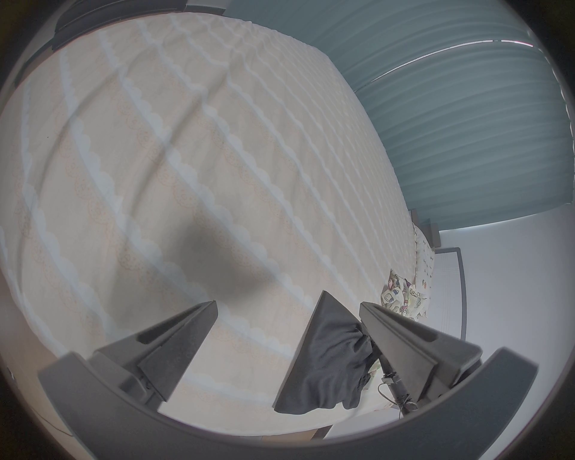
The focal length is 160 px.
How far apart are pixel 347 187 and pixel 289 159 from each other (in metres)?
0.19

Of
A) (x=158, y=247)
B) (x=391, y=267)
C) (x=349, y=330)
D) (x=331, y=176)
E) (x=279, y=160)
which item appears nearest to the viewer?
(x=158, y=247)

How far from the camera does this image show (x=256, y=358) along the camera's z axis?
0.15 metres

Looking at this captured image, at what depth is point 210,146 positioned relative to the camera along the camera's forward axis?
0.16 meters

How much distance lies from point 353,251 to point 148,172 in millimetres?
372

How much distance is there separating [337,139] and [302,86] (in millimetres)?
173

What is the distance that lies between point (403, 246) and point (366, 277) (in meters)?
0.58

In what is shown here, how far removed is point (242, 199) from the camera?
0.18 metres

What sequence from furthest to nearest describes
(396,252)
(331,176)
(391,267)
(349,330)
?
(396,252)
(391,267)
(331,176)
(349,330)

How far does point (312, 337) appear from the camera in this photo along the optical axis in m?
0.20

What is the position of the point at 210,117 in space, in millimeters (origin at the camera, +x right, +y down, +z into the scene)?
(-95, -141, 157)

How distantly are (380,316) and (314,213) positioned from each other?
20.2cm

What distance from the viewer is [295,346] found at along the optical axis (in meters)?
0.19

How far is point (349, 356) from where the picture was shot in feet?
0.80

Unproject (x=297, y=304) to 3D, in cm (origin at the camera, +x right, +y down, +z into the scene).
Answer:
(1.5, 10.4, 20.6)

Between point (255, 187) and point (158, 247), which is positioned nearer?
point (158, 247)

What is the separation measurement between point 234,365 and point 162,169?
0.22 m

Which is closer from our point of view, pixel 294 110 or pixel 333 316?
pixel 333 316

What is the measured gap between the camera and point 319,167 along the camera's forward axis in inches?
11.32

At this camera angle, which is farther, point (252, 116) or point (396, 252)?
point (396, 252)

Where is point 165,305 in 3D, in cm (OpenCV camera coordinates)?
(-10.7, 6.7, 10.9)

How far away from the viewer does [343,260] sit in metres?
0.30

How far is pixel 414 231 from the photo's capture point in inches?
45.09
